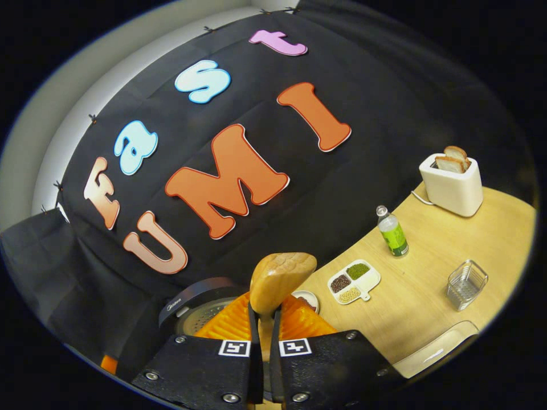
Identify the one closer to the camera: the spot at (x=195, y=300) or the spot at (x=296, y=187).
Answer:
spot at (x=195, y=300)
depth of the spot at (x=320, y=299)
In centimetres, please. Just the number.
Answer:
53.8
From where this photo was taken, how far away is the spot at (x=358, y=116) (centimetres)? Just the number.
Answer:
55.9
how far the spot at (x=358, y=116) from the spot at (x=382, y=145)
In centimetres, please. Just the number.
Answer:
15.9
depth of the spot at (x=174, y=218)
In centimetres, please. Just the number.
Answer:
60.3
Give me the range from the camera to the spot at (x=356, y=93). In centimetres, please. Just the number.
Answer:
52.8
